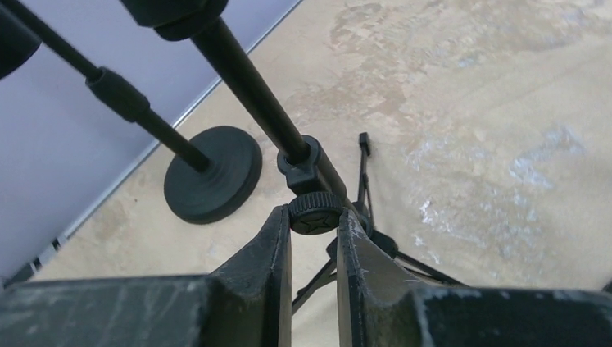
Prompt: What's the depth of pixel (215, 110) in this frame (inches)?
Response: approximately 16.9 inches

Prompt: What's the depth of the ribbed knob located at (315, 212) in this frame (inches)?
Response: approximately 5.3 inches

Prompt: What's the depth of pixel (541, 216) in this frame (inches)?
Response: approximately 9.5 inches

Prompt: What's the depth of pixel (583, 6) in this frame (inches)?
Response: approximately 12.2 inches

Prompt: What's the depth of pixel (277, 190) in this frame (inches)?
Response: approximately 13.3 inches

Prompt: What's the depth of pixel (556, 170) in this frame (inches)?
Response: approximately 9.9 inches

